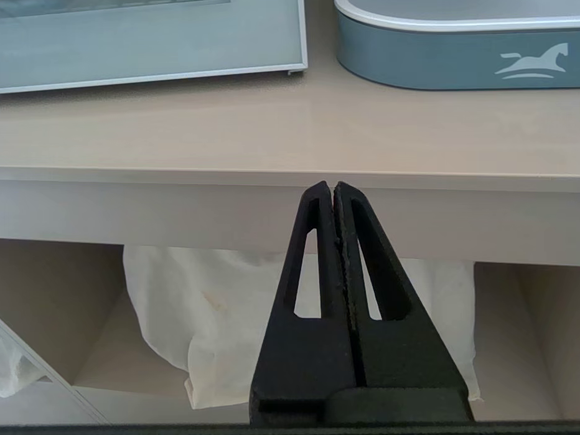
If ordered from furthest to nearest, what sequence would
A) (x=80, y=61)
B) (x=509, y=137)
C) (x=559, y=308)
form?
(x=559, y=308) → (x=80, y=61) → (x=509, y=137)

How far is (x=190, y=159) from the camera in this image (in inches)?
12.52

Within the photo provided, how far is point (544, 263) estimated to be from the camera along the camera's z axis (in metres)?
0.339

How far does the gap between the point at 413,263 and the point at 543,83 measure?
0.768 feet

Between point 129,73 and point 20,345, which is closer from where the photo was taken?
point 129,73

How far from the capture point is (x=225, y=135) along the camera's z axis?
338 mm

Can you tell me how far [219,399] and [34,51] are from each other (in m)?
0.539

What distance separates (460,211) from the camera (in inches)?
11.96

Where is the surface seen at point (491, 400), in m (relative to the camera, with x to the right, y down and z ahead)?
(0.321, 0.291, 0.633)

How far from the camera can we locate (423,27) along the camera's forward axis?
325mm

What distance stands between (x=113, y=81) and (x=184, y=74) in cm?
7.0

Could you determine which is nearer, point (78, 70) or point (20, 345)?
point (78, 70)

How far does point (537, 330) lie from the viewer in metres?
0.686

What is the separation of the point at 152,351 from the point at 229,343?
192mm

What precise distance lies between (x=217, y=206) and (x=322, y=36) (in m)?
0.256

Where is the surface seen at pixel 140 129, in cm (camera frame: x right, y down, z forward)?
(-13.0, -7.6, 35.4)

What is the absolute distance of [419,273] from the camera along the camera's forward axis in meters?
0.493

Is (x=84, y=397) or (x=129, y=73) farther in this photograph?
(x=84, y=397)

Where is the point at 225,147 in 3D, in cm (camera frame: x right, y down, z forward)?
(-5.1, -5.6, 32.6)

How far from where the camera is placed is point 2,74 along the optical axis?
39.1 centimetres

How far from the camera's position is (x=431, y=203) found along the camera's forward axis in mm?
301

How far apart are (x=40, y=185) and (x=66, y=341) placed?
46.3 cm

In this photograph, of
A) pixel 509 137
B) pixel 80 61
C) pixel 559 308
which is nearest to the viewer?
pixel 509 137
